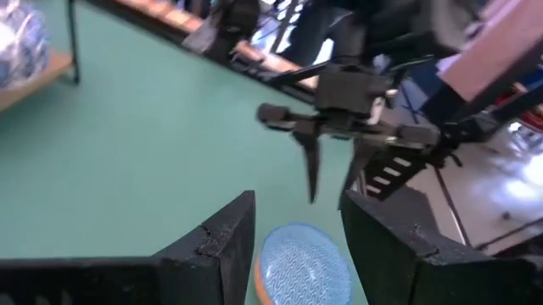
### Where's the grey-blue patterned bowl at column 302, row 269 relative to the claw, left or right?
right

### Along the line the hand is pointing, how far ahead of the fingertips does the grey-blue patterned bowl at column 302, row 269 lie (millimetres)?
189

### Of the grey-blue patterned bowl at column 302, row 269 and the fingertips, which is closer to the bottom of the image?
the grey-blue patterned bowl at column 302, row 269

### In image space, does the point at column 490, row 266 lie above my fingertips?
no

